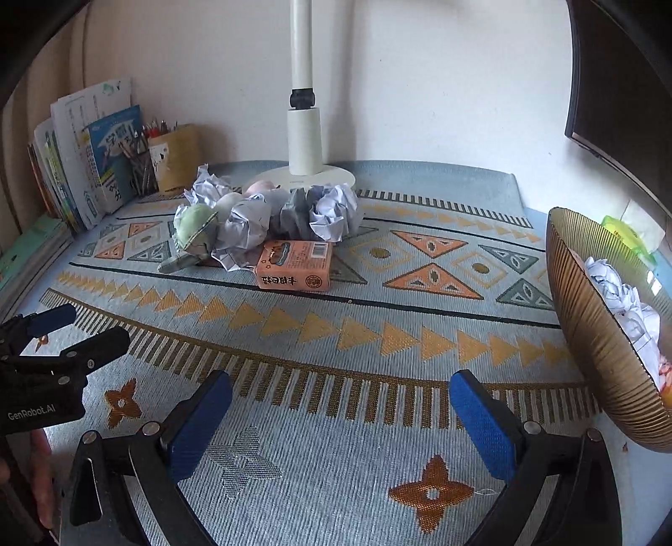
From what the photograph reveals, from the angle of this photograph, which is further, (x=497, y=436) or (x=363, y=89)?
(x=363, y=89)

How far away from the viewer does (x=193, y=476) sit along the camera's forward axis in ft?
0.32

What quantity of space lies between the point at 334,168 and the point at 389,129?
0.357 ft

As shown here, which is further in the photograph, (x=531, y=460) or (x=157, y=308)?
(x=157, y=308)

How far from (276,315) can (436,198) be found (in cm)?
28.2

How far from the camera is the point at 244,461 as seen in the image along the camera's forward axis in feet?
0.35

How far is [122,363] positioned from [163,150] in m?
0.36

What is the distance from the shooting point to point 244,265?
197mm

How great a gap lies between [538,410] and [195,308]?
0.851 ft

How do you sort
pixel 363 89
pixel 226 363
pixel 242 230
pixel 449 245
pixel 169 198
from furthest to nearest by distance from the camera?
pixel 169 198
pixel 363 89
pixel 449 245
pixel 242 230
pixel 226 363

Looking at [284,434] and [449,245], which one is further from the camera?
[449,245]

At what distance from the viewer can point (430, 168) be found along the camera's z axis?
35.7 cm

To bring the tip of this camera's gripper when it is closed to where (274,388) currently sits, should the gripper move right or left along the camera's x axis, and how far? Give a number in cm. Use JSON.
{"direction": "left", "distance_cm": 3.8}

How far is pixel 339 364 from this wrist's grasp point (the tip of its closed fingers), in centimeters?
2.3

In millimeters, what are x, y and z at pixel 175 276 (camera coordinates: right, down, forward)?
(-155, -19, 210)

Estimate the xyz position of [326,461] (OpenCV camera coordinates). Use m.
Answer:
(-0.006, 0.082, 0.111)

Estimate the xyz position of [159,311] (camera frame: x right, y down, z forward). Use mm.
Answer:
(-151, 11, 180)

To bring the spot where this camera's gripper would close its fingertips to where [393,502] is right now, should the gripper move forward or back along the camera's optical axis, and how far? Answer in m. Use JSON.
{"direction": "back", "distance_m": 0.035}

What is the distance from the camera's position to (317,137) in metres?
0.31

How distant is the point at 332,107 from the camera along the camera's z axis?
1.064ft

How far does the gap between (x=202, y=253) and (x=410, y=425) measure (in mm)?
204

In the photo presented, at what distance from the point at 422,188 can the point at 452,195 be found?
0.150ft

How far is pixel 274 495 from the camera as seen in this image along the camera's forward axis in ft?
0.32

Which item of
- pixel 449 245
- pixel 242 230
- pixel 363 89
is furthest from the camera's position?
pixel 363 89

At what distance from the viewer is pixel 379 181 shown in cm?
35.9

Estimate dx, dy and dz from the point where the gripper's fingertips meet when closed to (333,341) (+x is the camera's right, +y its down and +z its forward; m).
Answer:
(-0.005, -0.009, 0.035)

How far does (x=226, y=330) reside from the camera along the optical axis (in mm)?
169
